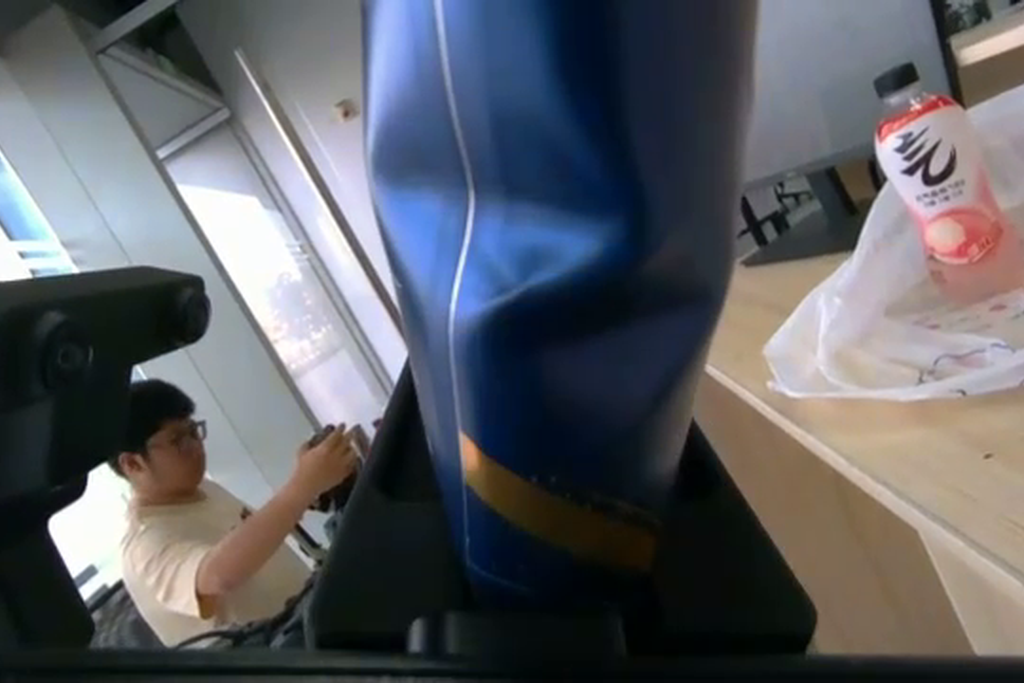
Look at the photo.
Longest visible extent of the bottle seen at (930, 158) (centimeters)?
That's around 21.6 cm.
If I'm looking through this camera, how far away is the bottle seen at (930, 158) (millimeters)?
The camera is 530 mm from the bottle seen at (930, 158).
